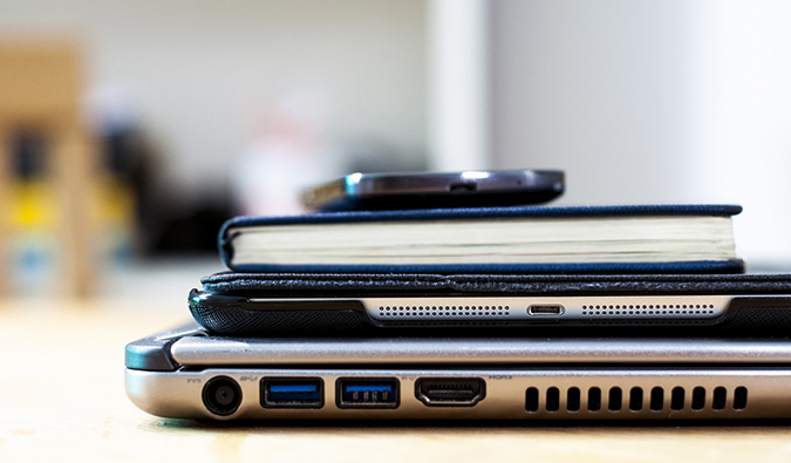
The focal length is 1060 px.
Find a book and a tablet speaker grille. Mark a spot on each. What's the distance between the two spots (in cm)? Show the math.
Book: at (493, 240), depth ≈ 24.1 cm
Tablet speaker grille: at (647, 310), depth ≈ 23.1 cm
Gap across the image ≈ 3.6 cm
Depth gap = 24.1 - 23.1 = 1.0 cm
Distance = √(gap across the image² + depth gap²) = √(3.6² + 1.0²) = 3.7 cm
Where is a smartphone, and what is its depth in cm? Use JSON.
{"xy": [436, 190], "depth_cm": 25.8}
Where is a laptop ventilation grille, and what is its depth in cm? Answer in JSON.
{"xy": [633, 400], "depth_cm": 22.9}
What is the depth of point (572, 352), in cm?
22.7
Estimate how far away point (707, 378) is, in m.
0.226
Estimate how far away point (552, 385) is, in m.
0.228
